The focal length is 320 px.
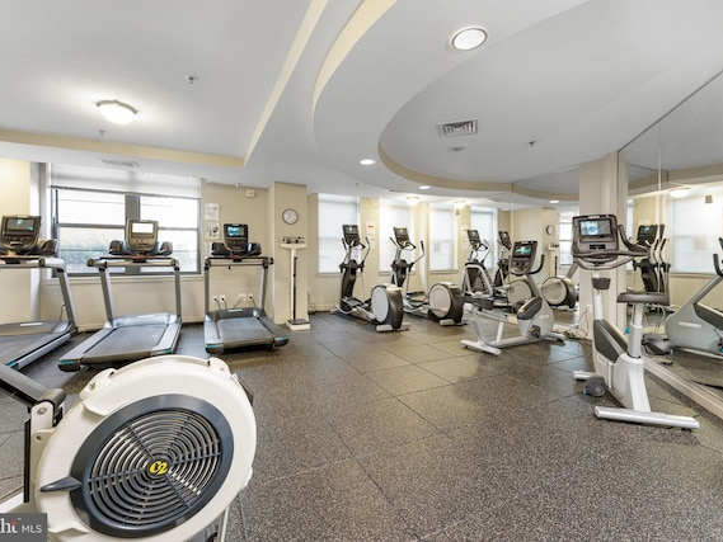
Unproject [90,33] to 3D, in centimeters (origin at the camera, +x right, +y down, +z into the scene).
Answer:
(-184, -162, 223)

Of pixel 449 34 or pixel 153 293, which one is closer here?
pixel 449 34

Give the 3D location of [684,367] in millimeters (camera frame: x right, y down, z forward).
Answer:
(3132, 935, 3092)

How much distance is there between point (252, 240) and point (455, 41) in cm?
505

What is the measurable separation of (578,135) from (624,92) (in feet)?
3.15

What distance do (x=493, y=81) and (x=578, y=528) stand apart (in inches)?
116

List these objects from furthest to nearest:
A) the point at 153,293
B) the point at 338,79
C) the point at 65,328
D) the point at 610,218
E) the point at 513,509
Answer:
the point at 153,293 > the point at 65,328 > the point at 610,218 > the point at 338,79 > the point at 513,509

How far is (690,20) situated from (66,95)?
15.6ft

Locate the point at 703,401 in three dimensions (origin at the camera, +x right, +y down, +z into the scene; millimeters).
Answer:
(2734, 1045, 2547)

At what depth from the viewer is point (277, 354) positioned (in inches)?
160

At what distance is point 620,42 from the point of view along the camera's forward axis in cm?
206

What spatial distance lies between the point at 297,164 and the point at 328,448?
12.2ft

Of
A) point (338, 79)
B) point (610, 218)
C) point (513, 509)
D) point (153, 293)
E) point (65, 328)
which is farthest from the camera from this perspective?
point (153, 293)

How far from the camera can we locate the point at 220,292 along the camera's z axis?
19.5 feet

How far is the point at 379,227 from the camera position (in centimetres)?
766

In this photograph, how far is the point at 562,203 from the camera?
613 centimetres

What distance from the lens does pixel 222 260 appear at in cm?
541

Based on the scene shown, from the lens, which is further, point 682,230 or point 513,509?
point 682,230

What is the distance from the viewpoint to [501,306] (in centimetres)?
458

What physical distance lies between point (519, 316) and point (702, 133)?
8.35 ft

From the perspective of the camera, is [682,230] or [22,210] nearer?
[682,230]

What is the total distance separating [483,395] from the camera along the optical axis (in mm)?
2806

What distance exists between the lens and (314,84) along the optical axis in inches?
101
